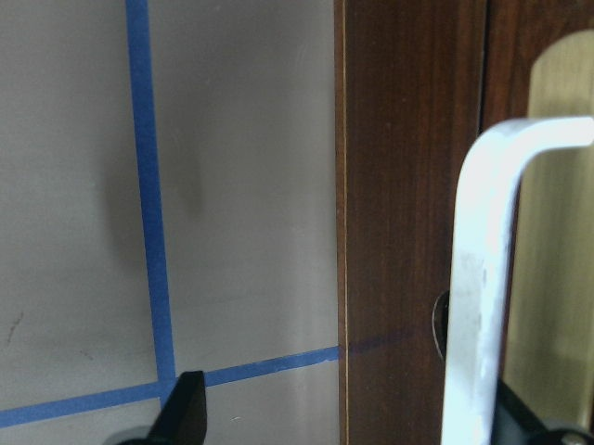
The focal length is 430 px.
EE vertical move in image to aim at the pale metal handle at 478,278 ... up
L/R of the pale metal handle at 478,278 w.r.t. gripper ... right
